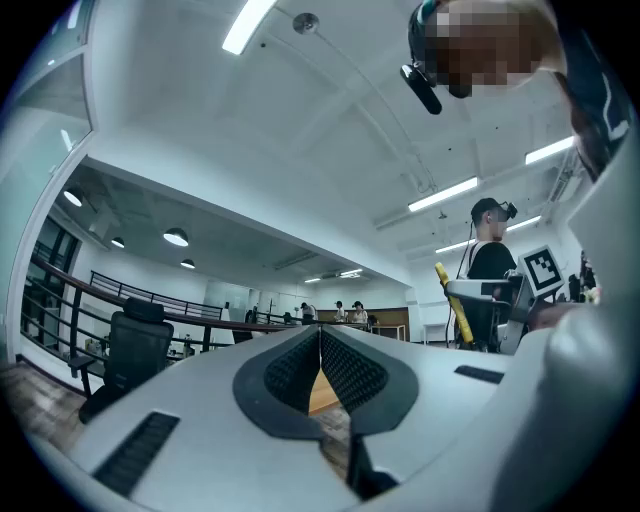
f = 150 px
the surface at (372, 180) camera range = 2.9 m
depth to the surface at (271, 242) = 5.3 m
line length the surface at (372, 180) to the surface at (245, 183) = 2.5 m
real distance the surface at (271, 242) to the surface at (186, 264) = 3.2 m
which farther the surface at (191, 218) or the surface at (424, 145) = the surface at (191, 218)
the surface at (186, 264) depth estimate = 4.3 m
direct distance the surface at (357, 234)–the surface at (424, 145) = 2.2 m
